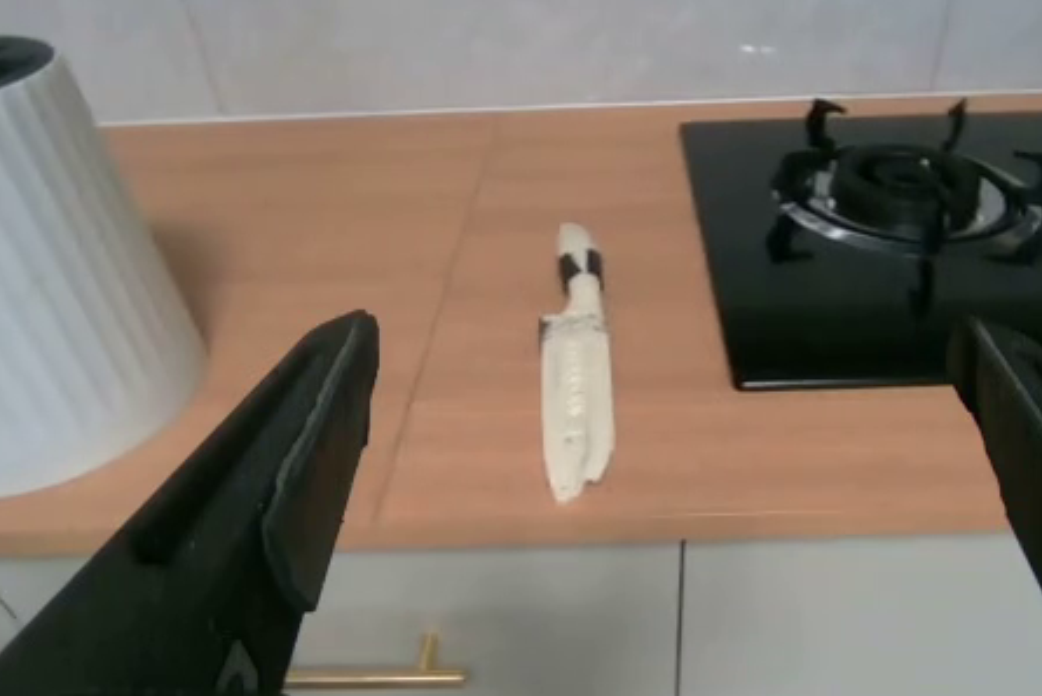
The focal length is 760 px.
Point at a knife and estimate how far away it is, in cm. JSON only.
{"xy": [572, 331], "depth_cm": 45.6}
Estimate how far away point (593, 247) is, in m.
0.538
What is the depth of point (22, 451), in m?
0.398
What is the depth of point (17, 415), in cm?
38.9
